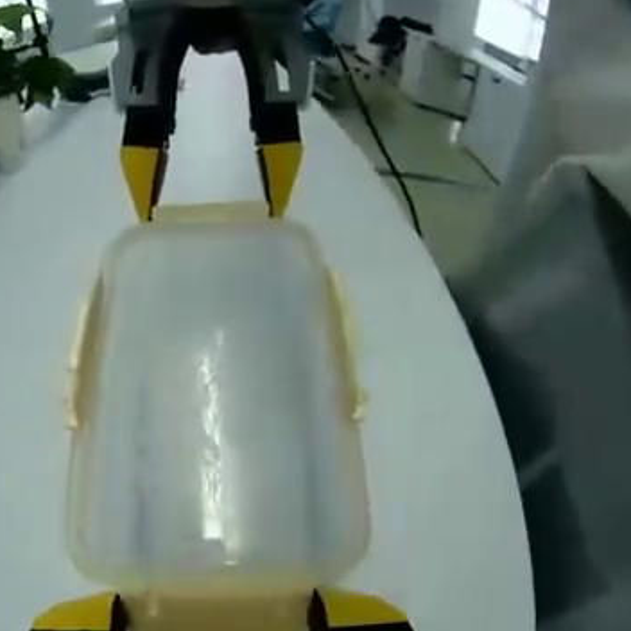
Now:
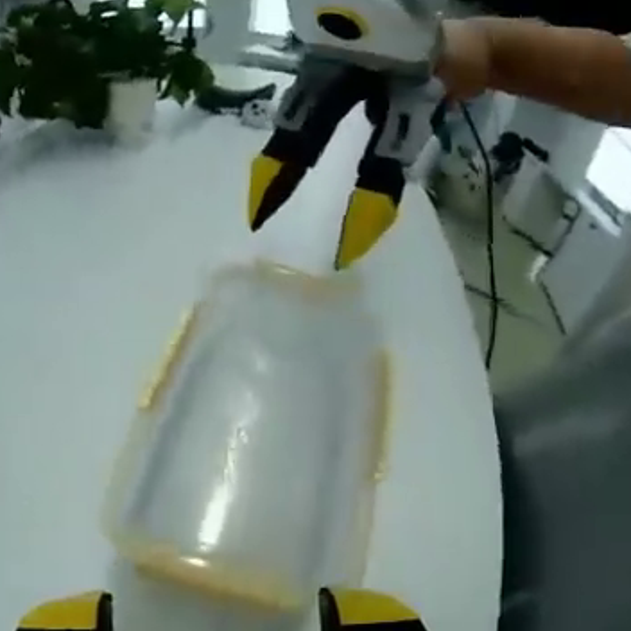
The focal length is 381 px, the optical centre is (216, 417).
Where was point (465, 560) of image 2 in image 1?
[468, 459]
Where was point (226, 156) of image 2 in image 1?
[108, 139]
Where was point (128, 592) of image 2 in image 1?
hidden
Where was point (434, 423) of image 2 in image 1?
[396, 334]
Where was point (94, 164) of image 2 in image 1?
out of view
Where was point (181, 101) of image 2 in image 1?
[48, 103]
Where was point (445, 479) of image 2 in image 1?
[424, 386]
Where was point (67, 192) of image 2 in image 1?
out of view
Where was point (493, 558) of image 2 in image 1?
[497, 447]
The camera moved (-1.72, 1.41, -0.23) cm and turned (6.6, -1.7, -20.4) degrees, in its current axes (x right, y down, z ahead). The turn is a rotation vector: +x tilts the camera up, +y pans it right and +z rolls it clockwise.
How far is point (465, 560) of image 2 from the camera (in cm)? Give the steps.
Match in image 1: (468, 459)
Lens distortion: too large to triangulate
Depth by eye ≈ 20.7 cm
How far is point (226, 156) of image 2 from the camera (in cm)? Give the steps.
Match in image 1: (108, 139)
Lens distortion: too large to triangulate
Depth by eye ≈ 46.3 cm
